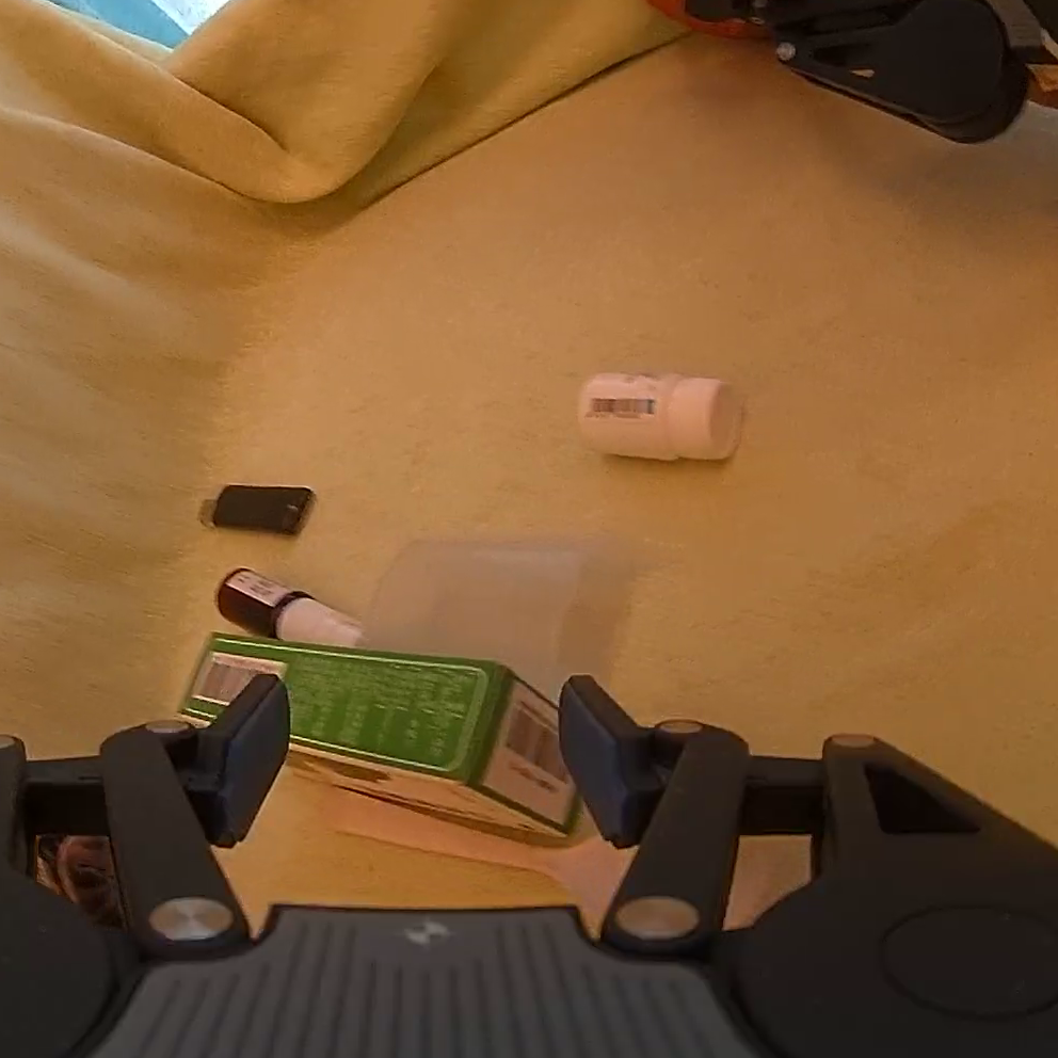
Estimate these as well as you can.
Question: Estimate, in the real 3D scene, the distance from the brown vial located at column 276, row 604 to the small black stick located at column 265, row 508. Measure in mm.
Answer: around 81 mm

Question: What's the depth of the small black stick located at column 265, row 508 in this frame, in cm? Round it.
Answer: around 36 cm

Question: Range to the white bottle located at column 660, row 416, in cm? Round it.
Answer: around 23 cm

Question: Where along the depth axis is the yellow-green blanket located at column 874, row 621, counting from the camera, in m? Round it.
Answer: around 0.18 m

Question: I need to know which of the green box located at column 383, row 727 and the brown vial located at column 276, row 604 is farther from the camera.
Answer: the brown vial

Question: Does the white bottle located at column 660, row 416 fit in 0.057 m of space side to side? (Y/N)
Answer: Y

